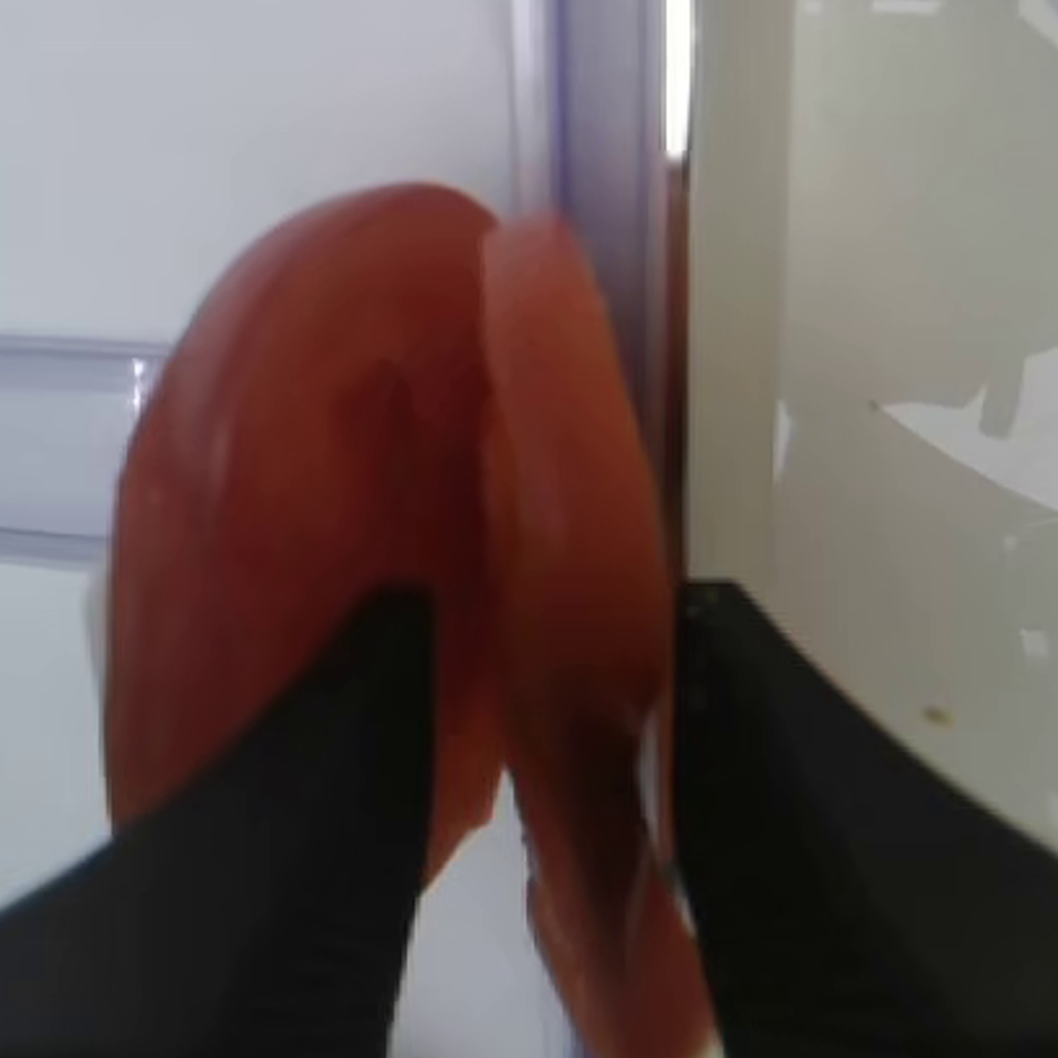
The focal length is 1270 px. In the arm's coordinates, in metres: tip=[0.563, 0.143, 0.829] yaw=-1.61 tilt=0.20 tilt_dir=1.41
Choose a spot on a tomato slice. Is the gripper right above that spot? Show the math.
Tomato slice: at (574, 493)
Going straight down, the gripper lands at: (555, 673)
Error right in the image ≈ 0.004 m
Error up in the image ≈ 0.025 m
Image right, in the arm's axes = (cos(yaw), sin(yaw)) = (cos(-1.61), sin(-1.61)) = (-0.039, -0.999)
Image up, in the arm's axes = (-sin(yaw), cos(yaw)) = (0.999, -0.039)
Move = error right × image right + error up × image up = 0.004 × (-0.039, -0.999) + 0.025 × (0.999, -0.039) = (0.025, -0.005) m
Goal = tip + move = (0.563, 0.143) + (0.025, -0.005) = (0.588, 0.138) m
Distance to move = √(0.025² + (-0.005)²) = 0.025 m
Lined up (within 0.02 m)? 0.025 ≥ 0.02, so no
